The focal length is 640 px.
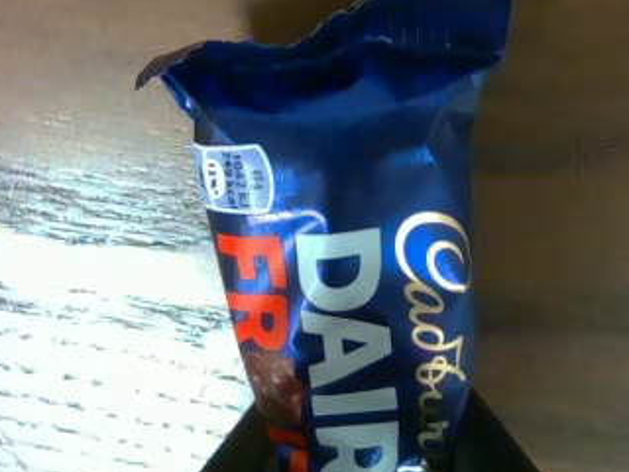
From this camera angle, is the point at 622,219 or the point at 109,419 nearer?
the point at 622,219

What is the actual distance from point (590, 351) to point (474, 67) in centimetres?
4.8

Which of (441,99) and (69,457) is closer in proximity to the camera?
(441,99)

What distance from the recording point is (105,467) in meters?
0.108

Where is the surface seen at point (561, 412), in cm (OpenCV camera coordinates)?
(3.7, 2.6, 9.4)

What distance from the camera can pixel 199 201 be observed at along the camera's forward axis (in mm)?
90

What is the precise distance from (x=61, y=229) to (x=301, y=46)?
0.048m

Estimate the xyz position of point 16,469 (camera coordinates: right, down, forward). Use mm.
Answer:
(-49, 38, 111)

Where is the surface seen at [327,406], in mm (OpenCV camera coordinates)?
(2, 20, 75)

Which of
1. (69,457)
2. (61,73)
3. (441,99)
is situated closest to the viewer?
(441,99)

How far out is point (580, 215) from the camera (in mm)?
84

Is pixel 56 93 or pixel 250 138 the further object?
pixel 56 93

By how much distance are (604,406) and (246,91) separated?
0.228ft

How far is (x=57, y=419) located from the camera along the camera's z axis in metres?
0.106

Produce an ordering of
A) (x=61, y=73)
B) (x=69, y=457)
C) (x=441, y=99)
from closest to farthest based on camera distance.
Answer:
(x=441, y=99) < (x=61, y=73) < (x=69, y=457)

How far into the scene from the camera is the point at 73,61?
0.282 ft

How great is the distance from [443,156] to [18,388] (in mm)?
78

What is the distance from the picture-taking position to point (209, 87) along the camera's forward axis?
0.220ft

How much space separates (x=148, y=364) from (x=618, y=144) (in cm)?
7.5

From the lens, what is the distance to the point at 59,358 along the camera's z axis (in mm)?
102

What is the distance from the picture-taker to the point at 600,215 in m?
0.084

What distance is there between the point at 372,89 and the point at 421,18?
0.034 ft

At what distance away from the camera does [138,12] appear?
0.272ft
